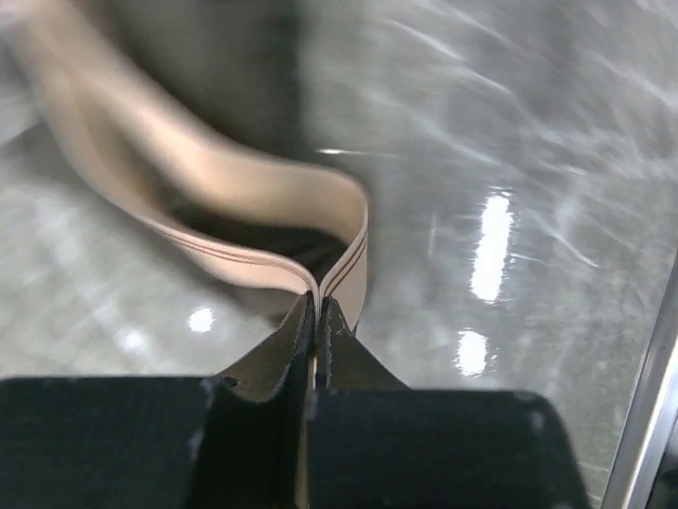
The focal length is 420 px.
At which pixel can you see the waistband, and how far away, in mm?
(265,202), 194 mm

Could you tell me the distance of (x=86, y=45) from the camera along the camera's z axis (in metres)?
0.186

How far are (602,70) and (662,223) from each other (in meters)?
0.070

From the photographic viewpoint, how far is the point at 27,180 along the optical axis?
8.59 inches

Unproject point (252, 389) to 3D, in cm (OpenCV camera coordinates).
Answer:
(-1.5, 2.3, 7.2)

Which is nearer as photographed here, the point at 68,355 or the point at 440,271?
the point at 440,271

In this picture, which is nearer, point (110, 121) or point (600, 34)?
point (600, 34)

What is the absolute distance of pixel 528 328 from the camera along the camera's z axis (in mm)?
196

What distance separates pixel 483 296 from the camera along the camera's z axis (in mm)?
195

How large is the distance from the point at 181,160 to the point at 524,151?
15.4 cm

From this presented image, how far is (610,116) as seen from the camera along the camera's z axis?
16.9 cm

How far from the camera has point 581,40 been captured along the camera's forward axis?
0.164 metres

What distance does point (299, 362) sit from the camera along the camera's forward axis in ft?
0.291

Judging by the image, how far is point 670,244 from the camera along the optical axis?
177mm

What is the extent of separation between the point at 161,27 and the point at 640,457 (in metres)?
0.308

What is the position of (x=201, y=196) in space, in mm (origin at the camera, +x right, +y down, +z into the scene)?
(-65, -29, 199)

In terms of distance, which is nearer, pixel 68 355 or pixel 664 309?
pixel 664 309

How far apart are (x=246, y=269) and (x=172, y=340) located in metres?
0.075
